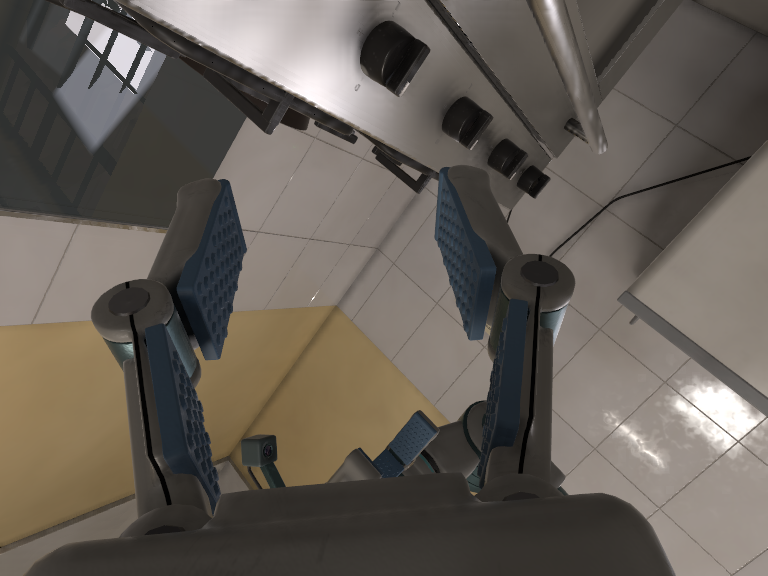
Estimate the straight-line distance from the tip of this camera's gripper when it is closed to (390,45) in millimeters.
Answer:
224

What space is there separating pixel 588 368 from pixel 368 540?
1784mm

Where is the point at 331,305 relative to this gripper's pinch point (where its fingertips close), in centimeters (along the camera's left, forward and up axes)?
(21.5, 199.4, -9.1)

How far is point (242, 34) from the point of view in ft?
0.841

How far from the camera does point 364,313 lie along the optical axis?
2.097 metres

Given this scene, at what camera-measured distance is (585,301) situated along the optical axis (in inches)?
66.13

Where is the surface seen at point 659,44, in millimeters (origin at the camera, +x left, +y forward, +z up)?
(-879, 1572, 777)

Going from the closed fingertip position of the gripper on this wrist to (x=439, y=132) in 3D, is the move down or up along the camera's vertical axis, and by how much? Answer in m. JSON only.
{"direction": "up", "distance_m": 0.132}

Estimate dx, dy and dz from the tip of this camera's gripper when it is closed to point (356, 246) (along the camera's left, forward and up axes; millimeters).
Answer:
(95, 1791, 147)

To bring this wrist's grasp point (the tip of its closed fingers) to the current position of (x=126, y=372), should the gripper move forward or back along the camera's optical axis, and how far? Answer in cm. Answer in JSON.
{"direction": "back", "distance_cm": 4.0}

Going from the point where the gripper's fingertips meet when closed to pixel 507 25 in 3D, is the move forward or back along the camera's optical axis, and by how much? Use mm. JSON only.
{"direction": "forward", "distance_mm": 278}

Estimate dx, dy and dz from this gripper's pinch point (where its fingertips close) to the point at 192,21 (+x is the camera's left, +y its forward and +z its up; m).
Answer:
(0.079, 0.099, 0.112)

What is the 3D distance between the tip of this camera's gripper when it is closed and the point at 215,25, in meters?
0.173

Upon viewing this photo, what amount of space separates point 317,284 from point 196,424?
1836 millimetres

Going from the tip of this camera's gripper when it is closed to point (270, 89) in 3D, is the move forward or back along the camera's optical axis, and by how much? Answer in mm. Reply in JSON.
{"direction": "forward", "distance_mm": 218}

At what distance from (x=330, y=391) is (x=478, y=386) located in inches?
27.03

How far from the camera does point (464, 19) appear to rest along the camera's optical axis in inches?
14.45

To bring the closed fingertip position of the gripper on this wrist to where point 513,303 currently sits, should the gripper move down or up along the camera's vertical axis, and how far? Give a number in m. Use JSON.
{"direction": "down", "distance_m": 0.018}

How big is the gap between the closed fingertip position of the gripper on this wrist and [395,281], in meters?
1.891

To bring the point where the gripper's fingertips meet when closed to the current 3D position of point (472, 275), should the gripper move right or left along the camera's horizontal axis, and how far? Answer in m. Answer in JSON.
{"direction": "right", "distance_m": 0.032}
